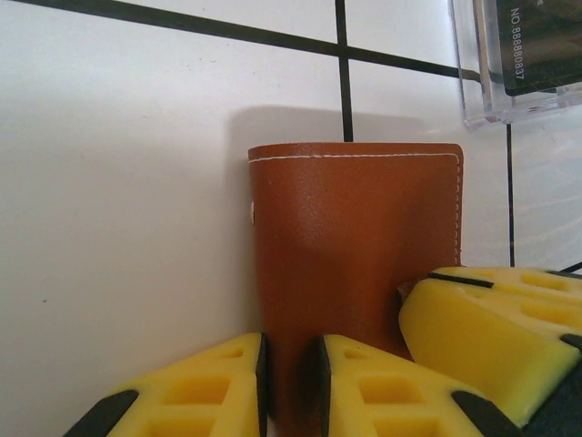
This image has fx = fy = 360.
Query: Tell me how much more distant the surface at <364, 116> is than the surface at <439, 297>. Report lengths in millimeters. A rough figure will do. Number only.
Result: 25
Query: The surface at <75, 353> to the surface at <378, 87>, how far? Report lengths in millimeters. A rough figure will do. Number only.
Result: 113
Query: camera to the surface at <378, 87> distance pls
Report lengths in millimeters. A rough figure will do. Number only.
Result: 120
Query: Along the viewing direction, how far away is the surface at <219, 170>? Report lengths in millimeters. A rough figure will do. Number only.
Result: 91
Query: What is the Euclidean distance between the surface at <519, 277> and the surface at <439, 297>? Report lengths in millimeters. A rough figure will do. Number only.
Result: 30
